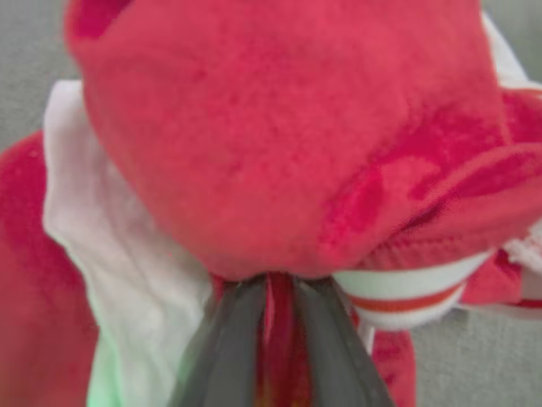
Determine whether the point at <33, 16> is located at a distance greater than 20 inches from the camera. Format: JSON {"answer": false}
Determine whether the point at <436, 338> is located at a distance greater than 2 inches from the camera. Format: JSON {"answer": true}
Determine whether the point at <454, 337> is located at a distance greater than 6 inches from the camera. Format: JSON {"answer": false}
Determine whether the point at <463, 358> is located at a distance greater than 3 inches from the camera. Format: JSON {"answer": true}
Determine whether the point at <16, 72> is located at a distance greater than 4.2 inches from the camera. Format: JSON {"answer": true}
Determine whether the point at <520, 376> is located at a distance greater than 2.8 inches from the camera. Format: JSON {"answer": true}
